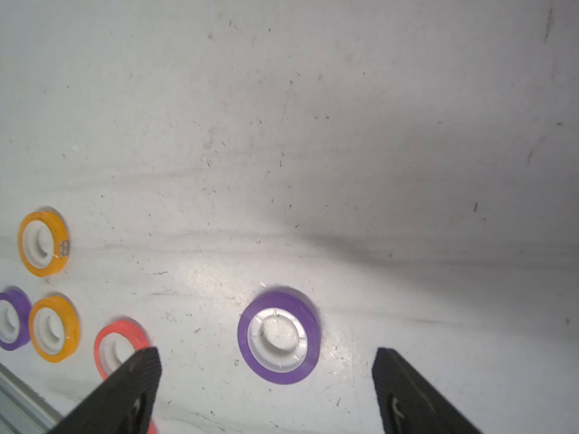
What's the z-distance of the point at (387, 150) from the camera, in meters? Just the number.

0.156

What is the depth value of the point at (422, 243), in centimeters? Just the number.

15.4

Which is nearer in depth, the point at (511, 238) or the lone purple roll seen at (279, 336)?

point at (511, 238)

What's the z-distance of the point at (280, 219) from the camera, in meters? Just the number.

0.171

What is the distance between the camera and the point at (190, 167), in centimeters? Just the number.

18.4

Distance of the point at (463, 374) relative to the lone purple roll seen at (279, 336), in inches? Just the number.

4.2

